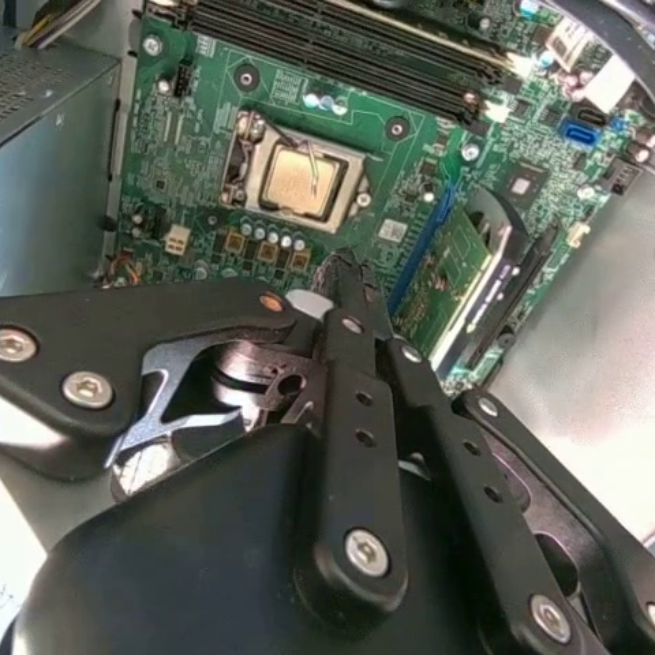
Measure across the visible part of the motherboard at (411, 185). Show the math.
Actual size: about 24.6 cm
Edges: (125, 146), (597, 211)
Size in pixels = sqrt((597 - 125)^2 + (211 - 146)^2) = 476 px
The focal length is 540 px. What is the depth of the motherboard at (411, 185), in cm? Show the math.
Depth = focal length * actual size / size in pixels = 540 * 24.6 / 476 = 27.9 cm
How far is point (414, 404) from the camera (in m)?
0.108
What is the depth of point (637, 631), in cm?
7.7
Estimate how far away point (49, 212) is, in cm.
21.2
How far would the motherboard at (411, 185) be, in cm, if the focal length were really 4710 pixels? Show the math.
Depth = focal length * actual size / size in pixels = 4710 * 24.6 / 476 = 243.4 cm
